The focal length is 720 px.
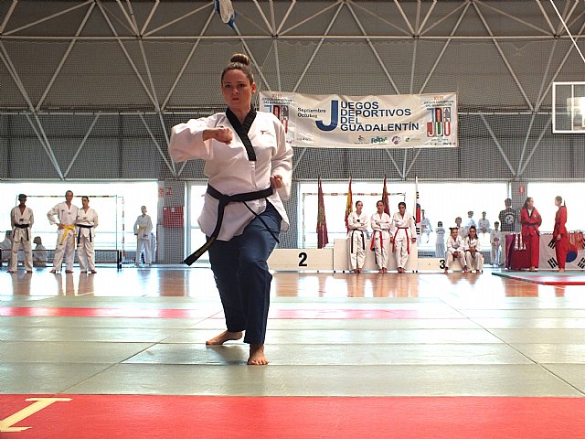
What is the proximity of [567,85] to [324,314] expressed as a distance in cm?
1206

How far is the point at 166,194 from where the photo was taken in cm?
2247

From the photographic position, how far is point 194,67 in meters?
20.6

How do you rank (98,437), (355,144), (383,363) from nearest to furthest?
(98,437) → (383,363) → (355,144)

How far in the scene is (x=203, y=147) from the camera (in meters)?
3.85

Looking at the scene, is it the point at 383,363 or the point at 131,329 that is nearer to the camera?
the point at 383,363

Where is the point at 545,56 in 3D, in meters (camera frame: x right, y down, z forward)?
(6.98, -4.50, 20.00)

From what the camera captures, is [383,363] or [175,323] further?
[175,323]

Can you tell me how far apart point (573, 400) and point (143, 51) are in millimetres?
17533

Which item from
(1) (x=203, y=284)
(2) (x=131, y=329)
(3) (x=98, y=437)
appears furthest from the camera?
(1) (x=203, y=284)

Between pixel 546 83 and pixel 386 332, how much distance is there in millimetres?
17001

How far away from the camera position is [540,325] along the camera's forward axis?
212 inches

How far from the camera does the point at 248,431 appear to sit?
7.87 ft

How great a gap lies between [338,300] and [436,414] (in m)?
5.32

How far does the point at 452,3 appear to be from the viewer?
20.4m

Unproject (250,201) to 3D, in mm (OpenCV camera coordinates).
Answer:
(-233, -100, 4066)

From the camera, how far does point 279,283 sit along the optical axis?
11.2m

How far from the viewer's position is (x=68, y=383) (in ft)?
10.5

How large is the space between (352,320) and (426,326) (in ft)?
2.19

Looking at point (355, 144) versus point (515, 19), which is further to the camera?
point (515, 19)

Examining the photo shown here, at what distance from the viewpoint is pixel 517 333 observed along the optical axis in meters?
4.91

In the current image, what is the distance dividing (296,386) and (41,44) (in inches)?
762

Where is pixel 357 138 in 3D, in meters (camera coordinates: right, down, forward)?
(1.48, -1.83, 16.38)
